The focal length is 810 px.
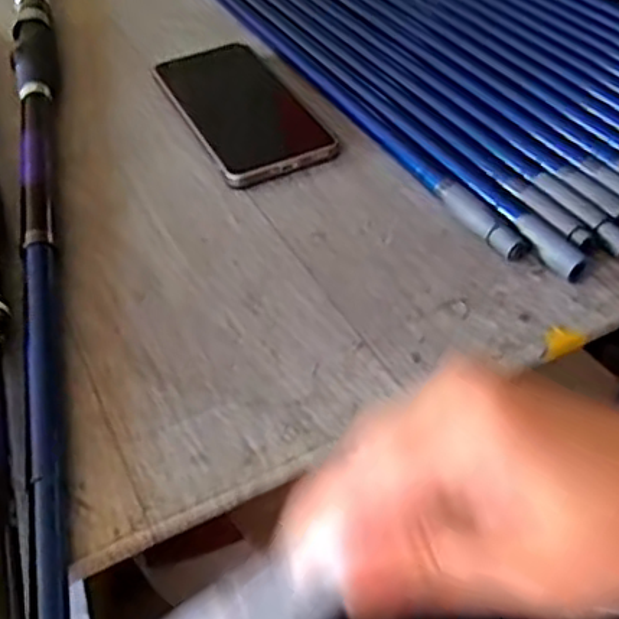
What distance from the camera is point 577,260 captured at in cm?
40.3

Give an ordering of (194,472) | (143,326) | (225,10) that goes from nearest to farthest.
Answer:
(194,472) → (143,326) → (225,10)

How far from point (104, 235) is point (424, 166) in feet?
0.629

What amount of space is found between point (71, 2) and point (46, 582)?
56.2cm

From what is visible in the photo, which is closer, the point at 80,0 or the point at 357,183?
the point at 357,183

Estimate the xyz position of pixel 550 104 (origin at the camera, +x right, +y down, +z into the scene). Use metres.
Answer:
(0.155, -0.132, 0.516)

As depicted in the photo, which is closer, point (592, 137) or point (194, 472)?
point (194, 472)

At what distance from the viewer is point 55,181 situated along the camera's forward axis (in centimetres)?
49.5

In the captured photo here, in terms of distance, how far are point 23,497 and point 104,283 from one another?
0.465 ft

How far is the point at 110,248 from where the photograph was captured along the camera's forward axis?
1.490 ft

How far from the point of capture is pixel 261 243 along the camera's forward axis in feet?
1.476

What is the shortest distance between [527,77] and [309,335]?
0.268 metres

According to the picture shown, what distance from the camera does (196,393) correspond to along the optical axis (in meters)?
0.373

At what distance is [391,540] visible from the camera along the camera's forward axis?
0.218 meters

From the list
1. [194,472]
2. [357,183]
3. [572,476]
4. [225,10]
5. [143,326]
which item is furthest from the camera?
[225,10]

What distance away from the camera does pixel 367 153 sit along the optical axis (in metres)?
0.499

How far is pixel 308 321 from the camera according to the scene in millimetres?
402

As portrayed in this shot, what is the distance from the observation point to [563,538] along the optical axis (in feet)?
0.716

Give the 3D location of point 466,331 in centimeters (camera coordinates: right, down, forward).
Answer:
(7.5, 1.0, 38.9)

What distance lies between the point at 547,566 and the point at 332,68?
427 millimetres

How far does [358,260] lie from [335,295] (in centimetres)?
2.9

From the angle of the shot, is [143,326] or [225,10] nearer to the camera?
[143,326]

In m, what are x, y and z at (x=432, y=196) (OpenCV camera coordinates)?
(0.070, -0.064, 0.461)
